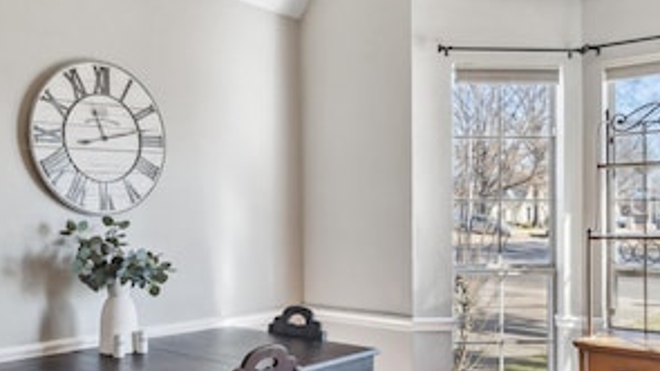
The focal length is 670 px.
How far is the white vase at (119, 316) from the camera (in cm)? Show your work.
Edges: (121, 284), (118, 358)
True size ≈ 28.4 cm
Size in the image = √((121 - 118)² + (358 - 284)²) = 74 px
Distance = focal length · true size / size in the image = 670 · 28.4 / 74 = 257.1 cm
